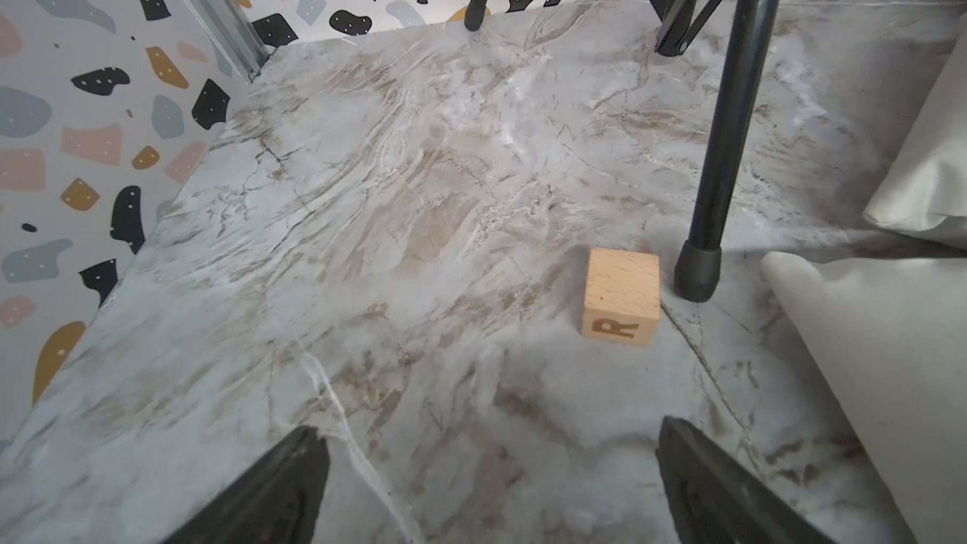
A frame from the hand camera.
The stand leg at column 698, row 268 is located 116 mm from the end effector's fingertips.
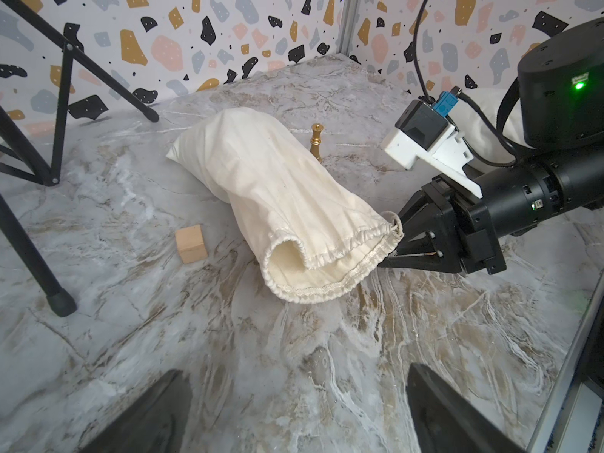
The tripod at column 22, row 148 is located 406 mm from the end effector's fingertips.
